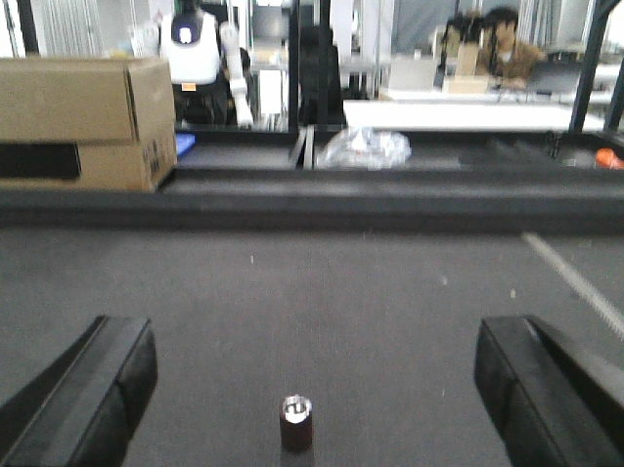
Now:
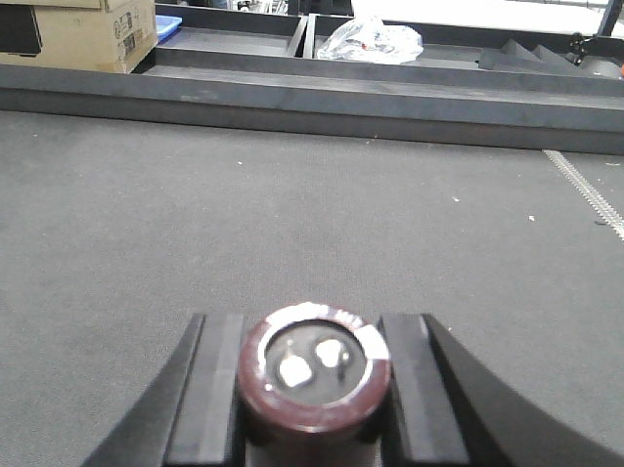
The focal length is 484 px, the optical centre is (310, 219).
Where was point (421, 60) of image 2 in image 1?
[408, 161]
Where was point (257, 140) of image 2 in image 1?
[266, 239]
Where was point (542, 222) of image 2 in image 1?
[522, 297]
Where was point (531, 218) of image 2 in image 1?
[512, 294]
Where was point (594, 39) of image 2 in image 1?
[565, 136]
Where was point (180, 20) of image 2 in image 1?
[194, 137]
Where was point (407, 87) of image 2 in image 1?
[396, 186]
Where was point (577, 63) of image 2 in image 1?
[553, 156]
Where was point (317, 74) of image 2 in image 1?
[316, 179]
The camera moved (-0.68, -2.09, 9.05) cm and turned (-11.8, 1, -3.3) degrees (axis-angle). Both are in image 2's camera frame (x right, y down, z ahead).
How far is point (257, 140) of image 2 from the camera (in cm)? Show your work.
Match in image 1: (266, 239)
Lens distortion: small
With the camera's turn undone = (266, 239) rotated by (11.8, -1, 3.3) degrees = (259, 136)
Shift in y = 136 - 140 = -4 px, too small to triangulate
Depth by eye ≈ 75.7 cm
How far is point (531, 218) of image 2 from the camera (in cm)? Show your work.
Match in image 1: (512, 294)
Lens distortion: small
With the camera's turn undone = (512, 294) rotated by (11.8, -1, 3.3) degrees = (498, 205)
Shift in x = 498 - 531 = -33 px
Pixels from centre = 498 - 310 = 188 px
Depth = (focal length * move right - pixels from centre * move ahead) / shift = (484 * (-0.68) - 188 * 9.05) / (-33) = (-329.12 - 1701.4) / (-33) = -2030.52 / (-33) = 61.5 cm
